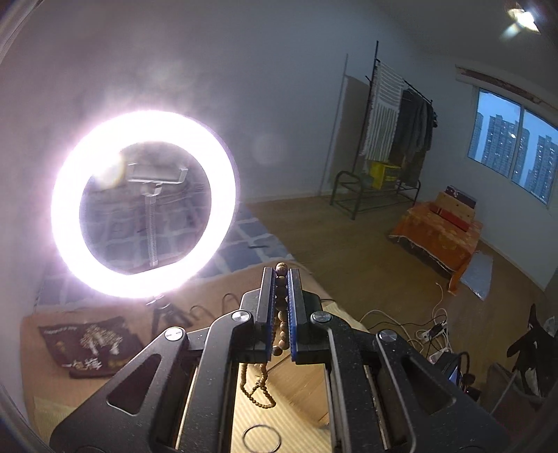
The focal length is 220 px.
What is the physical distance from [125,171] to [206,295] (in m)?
0.461

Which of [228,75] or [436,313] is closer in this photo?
[436,313]

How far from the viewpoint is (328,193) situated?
2.349 meters

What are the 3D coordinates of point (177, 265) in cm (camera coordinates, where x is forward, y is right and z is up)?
(29.6, -15.5, -6.9)

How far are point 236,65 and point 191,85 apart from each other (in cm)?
35.5

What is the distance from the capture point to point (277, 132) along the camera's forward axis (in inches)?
66.81

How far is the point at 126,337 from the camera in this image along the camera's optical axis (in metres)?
0.285

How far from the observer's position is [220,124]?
1.416 meters

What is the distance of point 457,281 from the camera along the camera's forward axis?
111.0 centimetres

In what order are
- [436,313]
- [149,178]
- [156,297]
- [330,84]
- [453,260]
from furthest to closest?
[330,84], [453,260], [436,313], [156,297], [149,178]

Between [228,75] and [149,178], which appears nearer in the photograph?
[149,178]

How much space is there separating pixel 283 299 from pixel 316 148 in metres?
2.035

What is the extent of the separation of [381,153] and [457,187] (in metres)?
1.445

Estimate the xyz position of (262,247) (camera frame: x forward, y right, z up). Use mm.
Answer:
(810, -66, -104)

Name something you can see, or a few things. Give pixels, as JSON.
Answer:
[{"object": "long wooden bead necklace", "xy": [280, 313]}]

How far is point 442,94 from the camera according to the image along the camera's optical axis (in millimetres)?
1944

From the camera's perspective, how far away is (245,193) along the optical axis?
182.3cm

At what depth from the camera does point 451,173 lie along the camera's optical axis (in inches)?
85.82
